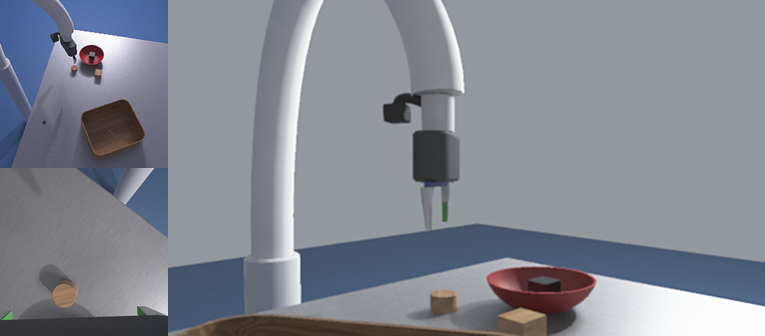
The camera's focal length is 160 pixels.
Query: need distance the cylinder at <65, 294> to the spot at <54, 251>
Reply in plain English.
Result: distance from the cylinder at <65, 294> to the spot at <54, 251> is roughly 65 mm
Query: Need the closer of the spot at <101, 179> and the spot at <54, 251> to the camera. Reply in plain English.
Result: The nearer to the camera, of the spot at <101, 179> and the spot at <54, 251>, is the spot at <54, 251>.
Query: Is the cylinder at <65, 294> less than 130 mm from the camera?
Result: no
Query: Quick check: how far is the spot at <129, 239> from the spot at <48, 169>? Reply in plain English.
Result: The actual distance between the spot at <129, 239> and the spot at <48, 169> is close to 157 mm.
